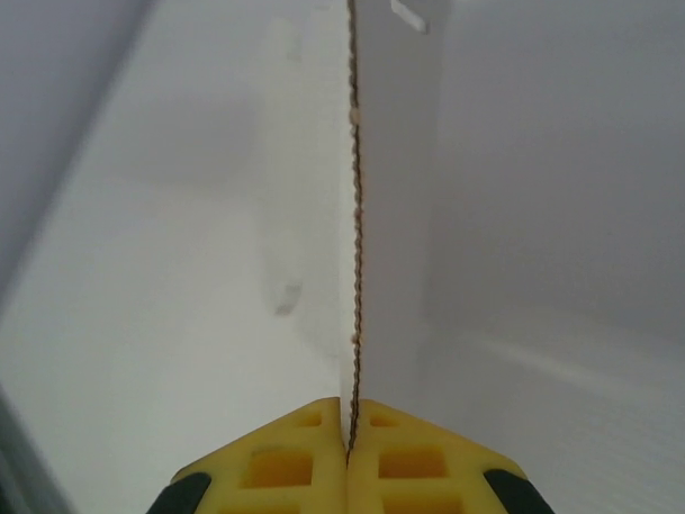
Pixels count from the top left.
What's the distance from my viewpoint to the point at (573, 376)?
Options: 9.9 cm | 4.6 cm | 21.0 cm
21.0 cm
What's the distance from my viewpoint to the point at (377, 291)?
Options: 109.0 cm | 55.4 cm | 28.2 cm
28.2 cm
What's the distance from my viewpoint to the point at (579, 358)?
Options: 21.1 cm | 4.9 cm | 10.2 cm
21.1 cm
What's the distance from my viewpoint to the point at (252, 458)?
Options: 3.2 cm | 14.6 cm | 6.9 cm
6.9 cm
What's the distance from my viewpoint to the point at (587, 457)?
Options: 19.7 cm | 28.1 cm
19.7 cm
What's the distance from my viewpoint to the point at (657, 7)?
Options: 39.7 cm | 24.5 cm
24.5 cm
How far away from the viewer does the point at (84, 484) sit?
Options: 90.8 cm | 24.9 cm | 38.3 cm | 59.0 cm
38.3 cm
